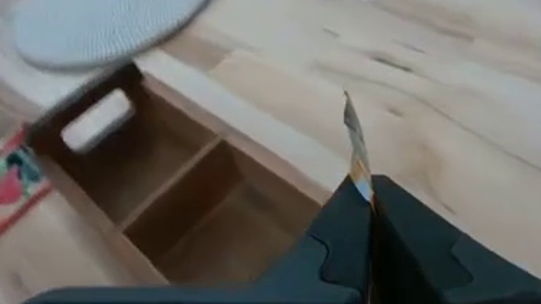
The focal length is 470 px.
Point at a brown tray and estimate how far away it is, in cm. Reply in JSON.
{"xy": [200, 206], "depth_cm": 24.3}
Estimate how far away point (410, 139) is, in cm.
27.5
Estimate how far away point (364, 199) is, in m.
0.092
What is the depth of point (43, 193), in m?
0.292
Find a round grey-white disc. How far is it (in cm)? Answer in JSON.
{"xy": [121, 0], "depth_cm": 42.3}
